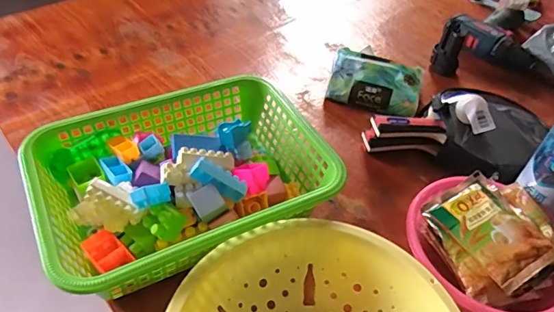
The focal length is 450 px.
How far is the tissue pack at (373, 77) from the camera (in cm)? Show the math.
Opposite edges: (331, 71), (419, 96)
Actual size: about 13.7 cm
Apparent size = sqrt((419 - 331)^2 + (96 - 71)^2) = 91 px
Depth = focal length * actual size / apparent size = 450 * 13.7 / 91 = 67.7 cm
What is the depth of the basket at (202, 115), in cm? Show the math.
Opposite edges: (34, 238), (343, 162)
Actual size: about 35.0 cm
Apparent size = sqrt((343 - 34)^2 + (238 - 162)^2) = 318 px
Depth = focal length * actual size / apparent size = 450 * 35.0 / 318 = 49.5 cm
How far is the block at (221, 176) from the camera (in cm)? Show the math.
Opposite edges: (193, 165), (245, 195)
Actual size: about 6.2 cm
Apparent size = sqrt((245 - 193)^2 + (195 - 165)^2) = 60 px
Depth = focal length * actual size / apparent size = 450 * 6.2 / 60 = 46.5 cm
